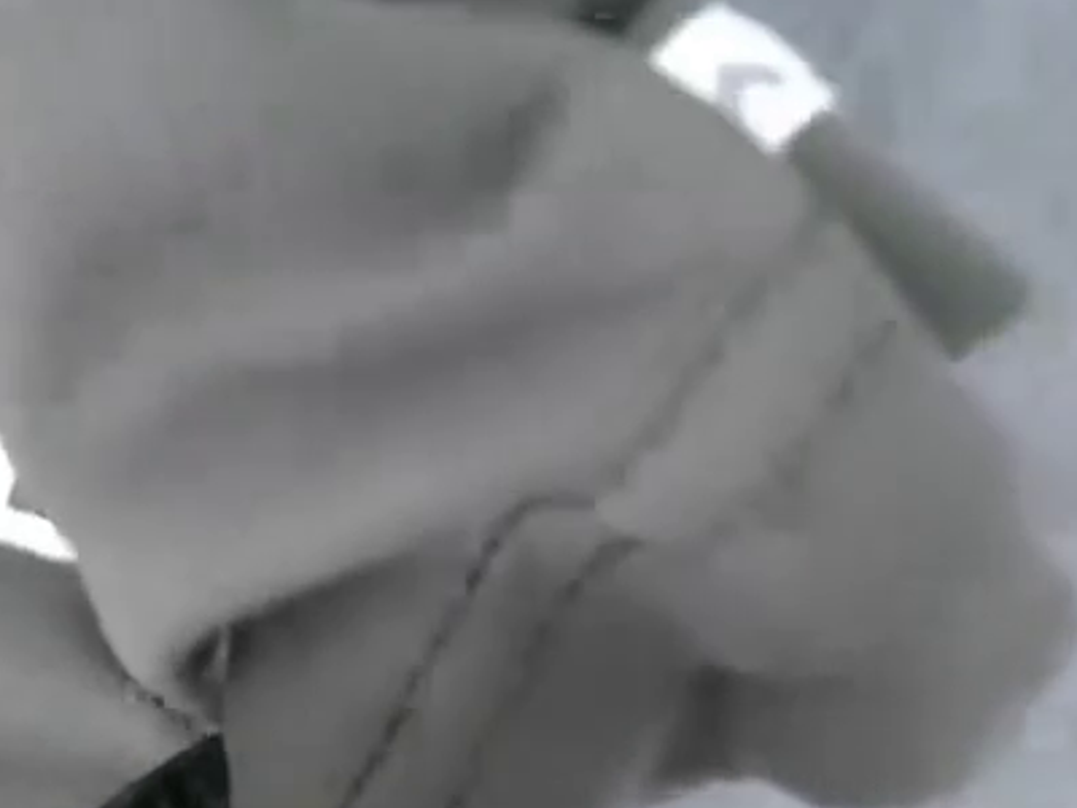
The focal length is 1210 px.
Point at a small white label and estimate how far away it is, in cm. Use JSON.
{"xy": [722, 55], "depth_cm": 10.2}
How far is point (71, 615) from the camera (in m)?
0.133
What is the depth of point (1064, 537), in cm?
12.4
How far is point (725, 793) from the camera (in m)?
0.144
